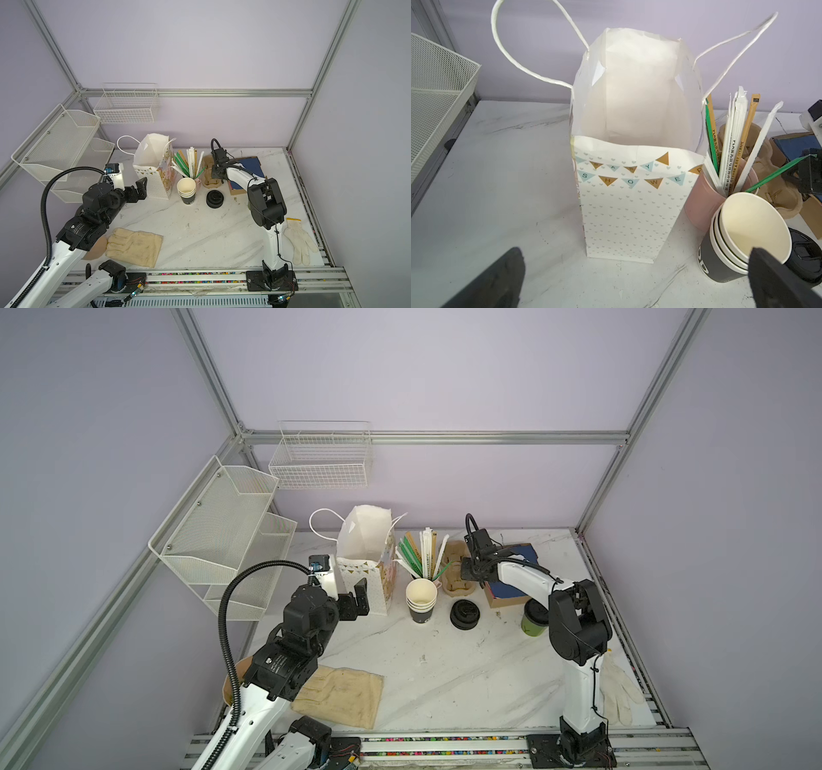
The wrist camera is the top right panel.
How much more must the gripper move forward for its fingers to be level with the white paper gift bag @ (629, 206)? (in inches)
4.8 inches

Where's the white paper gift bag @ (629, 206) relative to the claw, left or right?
left

